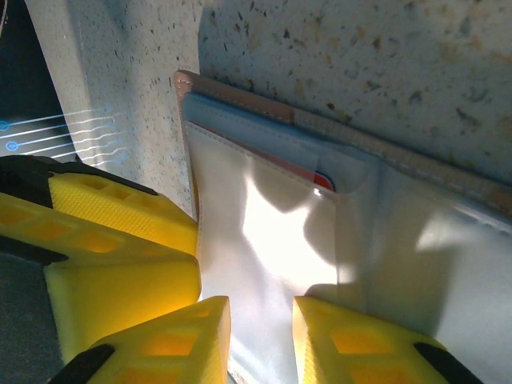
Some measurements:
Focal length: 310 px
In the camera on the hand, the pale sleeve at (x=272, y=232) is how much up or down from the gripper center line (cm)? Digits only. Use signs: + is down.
-2.0
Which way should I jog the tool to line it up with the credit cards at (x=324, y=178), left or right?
right
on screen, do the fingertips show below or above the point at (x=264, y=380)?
above
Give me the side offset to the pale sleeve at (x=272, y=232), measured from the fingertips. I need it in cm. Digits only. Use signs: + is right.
0.3
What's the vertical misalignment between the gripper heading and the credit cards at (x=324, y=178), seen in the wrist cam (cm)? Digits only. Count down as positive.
-4.4
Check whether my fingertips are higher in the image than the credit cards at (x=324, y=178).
no
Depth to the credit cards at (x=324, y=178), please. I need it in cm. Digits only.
7.2
